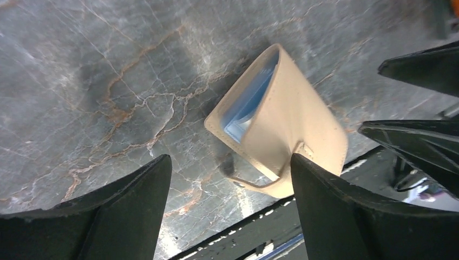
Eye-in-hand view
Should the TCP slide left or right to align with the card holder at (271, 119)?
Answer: right
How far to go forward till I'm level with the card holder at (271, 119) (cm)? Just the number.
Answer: 1.1
